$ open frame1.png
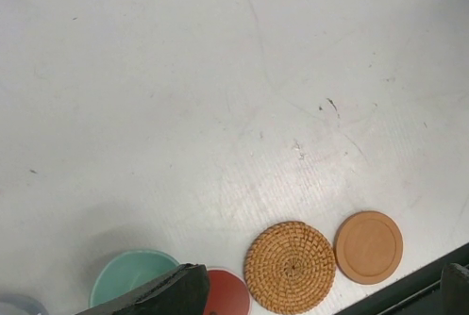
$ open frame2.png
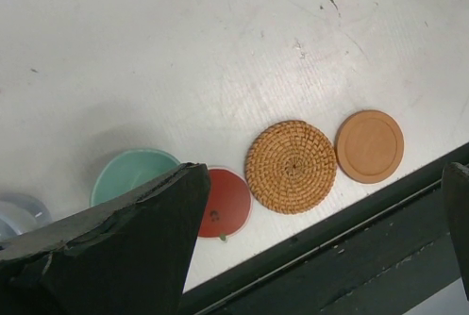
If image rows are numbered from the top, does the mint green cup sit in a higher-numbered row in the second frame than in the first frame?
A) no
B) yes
A
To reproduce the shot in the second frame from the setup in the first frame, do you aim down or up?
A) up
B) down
B
